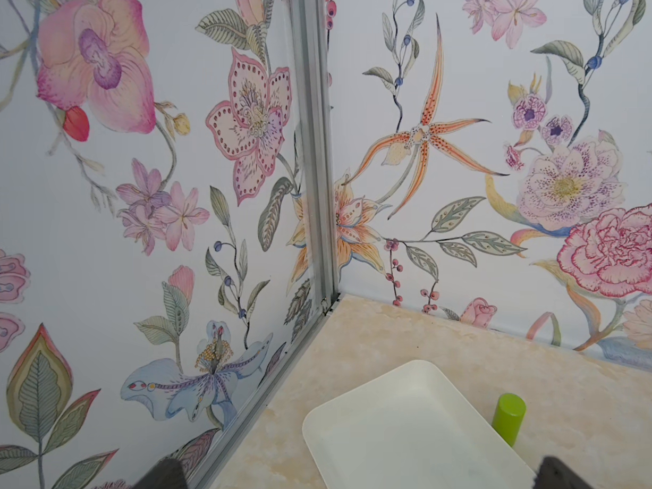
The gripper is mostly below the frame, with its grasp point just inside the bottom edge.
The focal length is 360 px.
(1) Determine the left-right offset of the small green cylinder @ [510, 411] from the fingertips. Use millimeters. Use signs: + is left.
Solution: -164
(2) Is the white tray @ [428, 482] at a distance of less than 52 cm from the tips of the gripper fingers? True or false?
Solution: True.
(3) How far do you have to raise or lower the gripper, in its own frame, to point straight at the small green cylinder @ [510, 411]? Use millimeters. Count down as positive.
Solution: 215
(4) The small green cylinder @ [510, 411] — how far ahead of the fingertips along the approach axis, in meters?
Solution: 0.227
